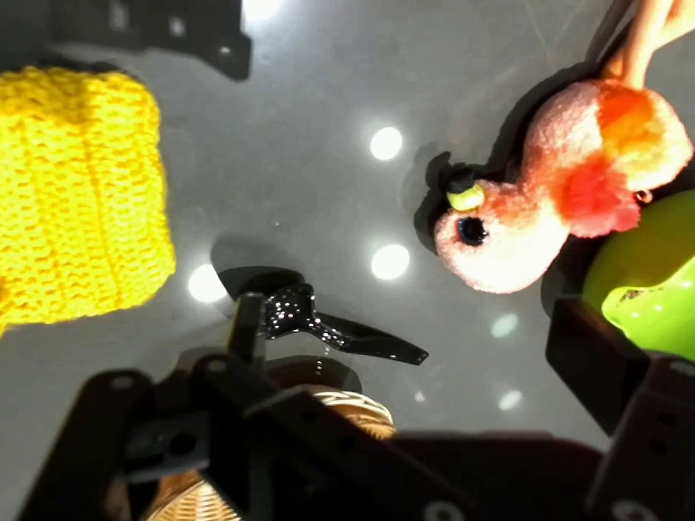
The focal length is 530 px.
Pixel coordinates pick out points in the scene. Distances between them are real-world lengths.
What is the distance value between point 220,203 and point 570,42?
250 millimetres

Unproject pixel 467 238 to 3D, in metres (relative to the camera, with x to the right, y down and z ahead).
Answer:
(0.079, -0.015, 0.361)

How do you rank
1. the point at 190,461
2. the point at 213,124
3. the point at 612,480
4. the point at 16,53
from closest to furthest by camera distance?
1. the point at 612,480
2. the point at 190,461
3. the point at 16,53
4. the point at 213,124

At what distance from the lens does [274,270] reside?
0.37 metres

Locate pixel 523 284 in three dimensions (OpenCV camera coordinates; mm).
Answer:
(120, 17, 373)

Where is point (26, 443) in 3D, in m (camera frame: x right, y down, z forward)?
(-0.236, 0.135, 0.376)

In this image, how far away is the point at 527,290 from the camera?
49.2 cm

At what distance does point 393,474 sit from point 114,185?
0.706 ft

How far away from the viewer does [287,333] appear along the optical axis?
0.38 metres

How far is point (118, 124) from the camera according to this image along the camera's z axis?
0.24 m

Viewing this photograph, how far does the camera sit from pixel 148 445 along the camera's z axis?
10.1cm

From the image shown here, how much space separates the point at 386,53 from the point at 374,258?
0.15m

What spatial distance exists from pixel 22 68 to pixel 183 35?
3.04 inches

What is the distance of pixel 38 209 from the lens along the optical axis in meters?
0.23

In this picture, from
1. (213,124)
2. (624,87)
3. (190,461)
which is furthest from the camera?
(624,87)

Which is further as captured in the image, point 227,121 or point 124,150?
point 227,121

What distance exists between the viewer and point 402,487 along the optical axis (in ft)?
0.24

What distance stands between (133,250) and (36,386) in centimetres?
16.2

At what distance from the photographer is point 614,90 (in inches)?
13.62

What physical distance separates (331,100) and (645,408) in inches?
10.07

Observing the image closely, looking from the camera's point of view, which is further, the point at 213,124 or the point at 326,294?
the point at 326,294

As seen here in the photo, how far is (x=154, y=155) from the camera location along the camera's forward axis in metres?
0.26

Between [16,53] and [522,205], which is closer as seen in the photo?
[16,53]
